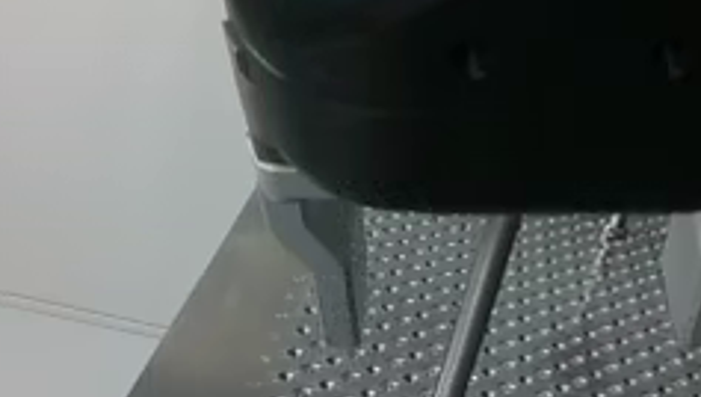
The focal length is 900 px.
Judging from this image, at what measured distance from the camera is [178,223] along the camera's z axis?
1427 mm

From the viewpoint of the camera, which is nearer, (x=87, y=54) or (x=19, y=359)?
(x=87, y=54)

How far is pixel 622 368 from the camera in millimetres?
485

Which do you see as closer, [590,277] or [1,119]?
[590,277]

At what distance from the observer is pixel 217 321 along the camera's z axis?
463mm

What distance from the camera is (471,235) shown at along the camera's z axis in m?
0.596

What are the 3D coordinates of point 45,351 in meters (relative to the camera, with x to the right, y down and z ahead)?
(-0.468, 0.238, 1.441)

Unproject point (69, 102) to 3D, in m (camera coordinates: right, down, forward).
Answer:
(-0.397, -0.134, 1.360)

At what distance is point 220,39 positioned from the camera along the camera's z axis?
4.226ft

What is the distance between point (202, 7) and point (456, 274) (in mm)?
826

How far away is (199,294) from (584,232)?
289mm

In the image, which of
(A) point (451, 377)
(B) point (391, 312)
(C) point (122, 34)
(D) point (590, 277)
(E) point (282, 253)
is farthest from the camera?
(C) point (122, 34)

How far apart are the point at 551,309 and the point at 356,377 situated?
151 mm

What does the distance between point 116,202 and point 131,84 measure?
19.5 cm

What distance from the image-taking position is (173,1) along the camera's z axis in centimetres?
127.4

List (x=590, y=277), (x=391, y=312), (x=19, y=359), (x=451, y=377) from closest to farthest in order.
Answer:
1. (x=451, y=377)
2. (x=391, y=312)
3. (x=590, y=277)
4. (x=19, y=359)

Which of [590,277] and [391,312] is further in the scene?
[590,277]

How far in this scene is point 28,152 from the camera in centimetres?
140.7

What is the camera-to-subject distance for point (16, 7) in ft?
4.304

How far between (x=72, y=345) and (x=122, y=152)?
0.327 m

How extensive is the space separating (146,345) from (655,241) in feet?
3.405

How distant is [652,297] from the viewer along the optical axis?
0.565 meters

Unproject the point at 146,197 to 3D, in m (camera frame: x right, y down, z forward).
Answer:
(-0.306, 0.000, 1.413)
